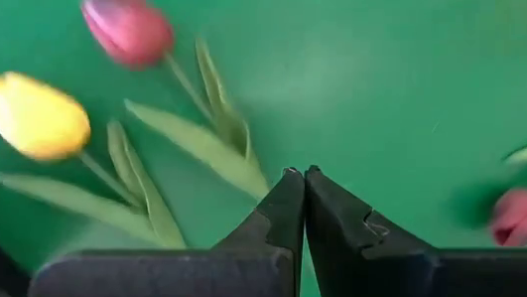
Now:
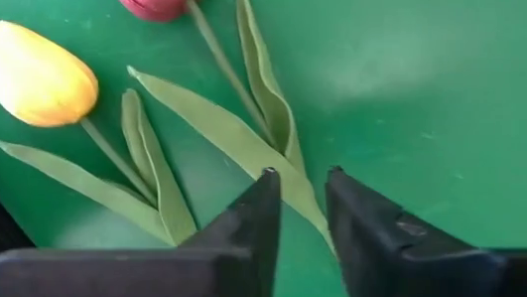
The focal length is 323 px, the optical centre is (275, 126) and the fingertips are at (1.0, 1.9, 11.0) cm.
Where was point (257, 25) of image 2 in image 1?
[213, 63]
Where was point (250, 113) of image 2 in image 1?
[215, 128]
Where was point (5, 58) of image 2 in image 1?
[16, 101]
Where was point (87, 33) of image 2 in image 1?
[78, 78]
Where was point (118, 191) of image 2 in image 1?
[112, 205]
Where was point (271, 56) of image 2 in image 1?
[226, 84]
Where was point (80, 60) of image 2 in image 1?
[76, 100]
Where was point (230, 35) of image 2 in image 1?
[194, 71]
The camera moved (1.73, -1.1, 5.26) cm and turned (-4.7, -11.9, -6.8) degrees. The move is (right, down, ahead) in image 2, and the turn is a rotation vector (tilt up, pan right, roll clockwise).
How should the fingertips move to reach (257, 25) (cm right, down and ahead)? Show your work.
Match in image 1: (213, 63)
Lens distortion: small
Corrected for the turn = (213, 63) rotated by (4.7, 11.9, 6.8) degrees = (290, 33)
Disparity in x = 290 - 257 = 33 px
Pixels from centre = 290 - 275 = 15 px
Depth = (focal length × move right - pixels from centre × move ahead) / disparity = (323 × 1.73 - 15 × 5.26) / 33 = (558.79 - 78.9) / 33 = 479.89 / 33 = 14.5 cm
Right of the camera = (x - centre x) × depth / focal length = (257 - 275) × 14.5 / 323 = -0.8 cm
Down from the camera = (y - centre y) × depth / focal length = (25 - 126) × 14.5 / 323 = -4.5 cm
From the fingertips = (right, down, depth) - fingertips = (-0.8, -4.5, 14.5) - (1.0, 1.9, 11.0) = (-1.8, -6.4, 3.5) cm
Would the fingertips close on that exact spot? no
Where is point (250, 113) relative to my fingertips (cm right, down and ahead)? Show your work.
Match in image 1: (215, 128)
Lens distortion: small
Corrected for the turn = (215, 128) rotated by (4.7, 11.9, 6.8) degrees = (284, 99)
Disparity in x = 284 - 250 = 34 px
Pixels from centre = 284 - 275 = 9 px
Depth = (focal length × move right - pixels from centre × move ahead) / disparity = (323 × 1.73 - 9 × 5.26) / 34 = (558.79 - 47.34) / 34 = 511.45 / 34 = 15.0 cm
Right of the camera = (x - centre x) × depth / focal length = (250 - 275) × 15.0 / 323 = -1.2 cm
Down from the camera = (y - centre y) × depth / focal length = (113 - 126) × 15.0 / 323 = -0.6 cm
From the fingertips = (right, down, depth) - fingertips = (-1.2, -0.6, 15.0) - (1.0, 1.9, 11.0) = (-2.2, -2.5, 4.0) cm
Would the fingertips close on that exact spot? no
